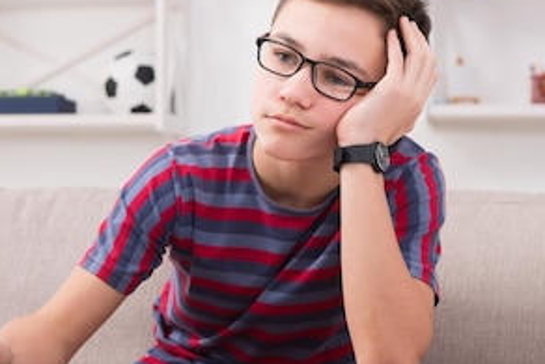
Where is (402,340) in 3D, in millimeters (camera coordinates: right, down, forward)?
(145, 177, 1361)

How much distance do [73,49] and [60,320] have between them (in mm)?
2031

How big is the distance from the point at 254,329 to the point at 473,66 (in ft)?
5.56

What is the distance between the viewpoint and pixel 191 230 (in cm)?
150

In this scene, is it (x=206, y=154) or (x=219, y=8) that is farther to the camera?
(x=219, y=8)

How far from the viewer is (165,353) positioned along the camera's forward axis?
1.57 meters

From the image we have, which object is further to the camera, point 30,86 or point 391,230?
point 30,86

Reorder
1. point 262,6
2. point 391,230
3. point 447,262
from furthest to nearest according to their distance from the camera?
point 262,6
point 447,262
point 391,230

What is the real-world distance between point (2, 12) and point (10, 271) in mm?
1778

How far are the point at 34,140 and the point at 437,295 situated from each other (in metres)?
2.13

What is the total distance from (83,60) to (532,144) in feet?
4.03

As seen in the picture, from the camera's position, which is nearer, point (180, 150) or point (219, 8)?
point (180, 150)

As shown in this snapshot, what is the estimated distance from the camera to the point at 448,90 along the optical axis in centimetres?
304

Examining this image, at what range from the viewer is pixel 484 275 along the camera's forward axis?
1.64 metres

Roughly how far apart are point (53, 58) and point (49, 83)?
0.07m

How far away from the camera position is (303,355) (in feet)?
4.93

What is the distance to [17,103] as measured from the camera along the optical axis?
3220mm

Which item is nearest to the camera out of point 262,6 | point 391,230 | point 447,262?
point 391,230

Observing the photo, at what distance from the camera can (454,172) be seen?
3.10 metres

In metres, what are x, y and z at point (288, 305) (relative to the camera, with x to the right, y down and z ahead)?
(0.02, 0.15, 1.47)

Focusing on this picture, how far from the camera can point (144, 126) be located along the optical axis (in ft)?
10.3

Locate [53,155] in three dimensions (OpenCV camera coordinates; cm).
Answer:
(-61, -7, 340)

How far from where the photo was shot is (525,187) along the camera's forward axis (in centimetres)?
309
